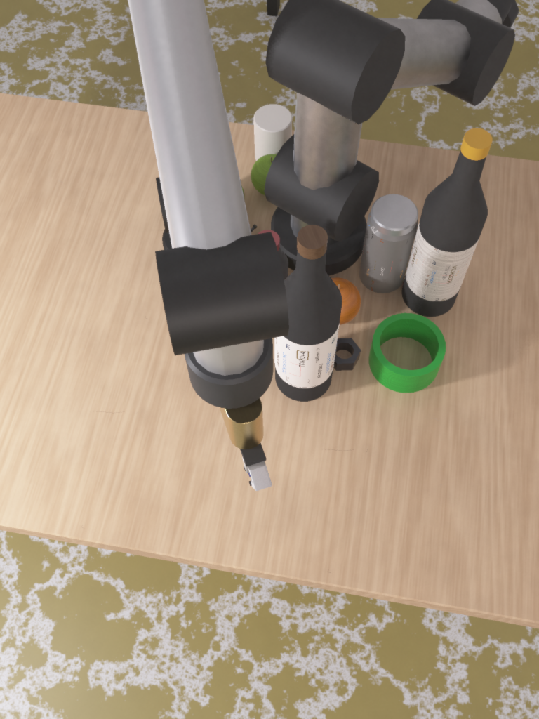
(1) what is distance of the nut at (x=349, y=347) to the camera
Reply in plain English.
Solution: About 40.1 in from the camera.
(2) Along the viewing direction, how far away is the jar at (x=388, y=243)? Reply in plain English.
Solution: Approximately 38.1 in.
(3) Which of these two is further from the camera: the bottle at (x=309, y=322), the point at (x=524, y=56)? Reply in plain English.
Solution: The point at (x=524, y=56) is farther.
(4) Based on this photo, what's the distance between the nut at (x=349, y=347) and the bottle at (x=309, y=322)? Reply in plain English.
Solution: Estimated: 8.1 in.
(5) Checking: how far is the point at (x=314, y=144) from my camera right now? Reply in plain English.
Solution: Approximately 35.6 in.
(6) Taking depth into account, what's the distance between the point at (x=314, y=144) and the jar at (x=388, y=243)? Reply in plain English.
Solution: About 6.2 in.
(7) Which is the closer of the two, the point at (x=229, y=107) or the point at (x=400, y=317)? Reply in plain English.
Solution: Looks like the point at (x=400, y=317).
